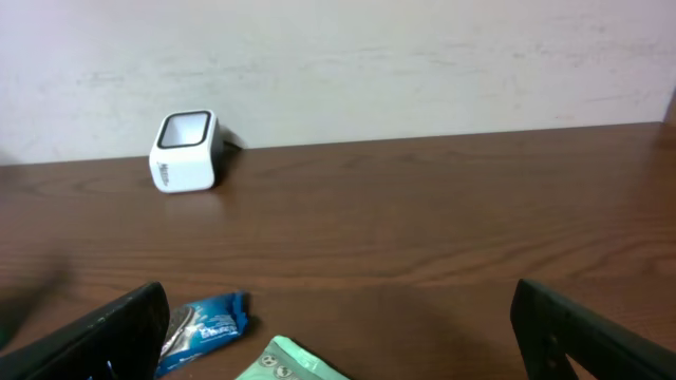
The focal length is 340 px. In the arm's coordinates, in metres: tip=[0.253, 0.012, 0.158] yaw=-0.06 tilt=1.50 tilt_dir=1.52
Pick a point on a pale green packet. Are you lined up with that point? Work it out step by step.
Pale green packet: pixel (285, 362)
Where the gripper would land if it went straight down: below the image
Gap right in the image ≈ -0.051 m
Gap up in the image ≈ 0.088 m
Image right, in the arm's axes = (cos(yaw), sin(yaw)) = (cos(-0.06), sin(-0.06)) = (0.998, -0.060)
Image up, in the arm's axes = (-sin(yaw), cos(yaw)) = (0.060, 0.998)
Move = gap right × image right + gap up × image up = -0.051 × (0.998, -0.060) + 0.088 × (0.060, 0.998) = (-0.046, 0.091) m
Goal = tip + move = (0.253, 0.012) + (-0.046, 0.091) = (0.207, 0.103) m
Length of the move = √((-0.046)² + 0.091²) = 0.102 m
Lined up (within 0.02 m)? 0.102 ≥ 0.02, so no
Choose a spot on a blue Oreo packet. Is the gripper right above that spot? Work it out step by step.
Blue Oreo packet: pixel (207, 322)
Where the gripper would land if it went straight down: below the image
Gap right in the image ≈ -0.114 m
Gap up in the image ≈ 0.115 m
Image right, in the arm's axes = (cos(yaw), sin(yaw)) = (cos(-0.06), sin(-0.06)) = (0.998, -0.060)
Image up, in the arm's axes = (-sin(yaw), cos(yaw)) = (0.060, 0.998)
Move = gap right × image right + gap up × image up = -0.114 × (0.998, -0.060) + 0.115 × (0.060, 0.998) = (-0.107, 0.122) m
Goal = tip + move = (0.253, 0.012) + (-0.107, 0.122) = (0.146, 0.134) m
Length of the move = √((-0.107)² + 0.122²) = 0.162 m
Lined up (within 0.02 m)? 0.162 ≥ 0.02, so no
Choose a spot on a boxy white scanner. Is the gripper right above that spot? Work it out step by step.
Boxy white scanner: pixel (186, 152)
Where the gripper would land if it went straight down: below the image
Gap right in the image ≈ -0.222 m
Gap up in the image ≈ 0.379 m
Image right, in the arm's axes = (cos(yaw), sin(yaw)) = (cos(-0.06), sin(-0.06)) = (0.998, -0.060)
Image up, in the arm's axes = (-sin(yaw), cos(yaw)) = (0.060, 0.998)
Move = gap right × image right + gap up × image up = -0.222 × (0.998, -0.060) + 0.379 × (0.060, 0.998) = (-0.199, 0.392) m
Goal = tip + move = (0.253, 0.012) + (-0.199, 0.392) = (0.054, 0.404) m
Length of the move = √((-0.199)² + 0.392²) = 0.440 m
Lined up (within 0.02 m)? 0.440 ≥ 0.02, so no
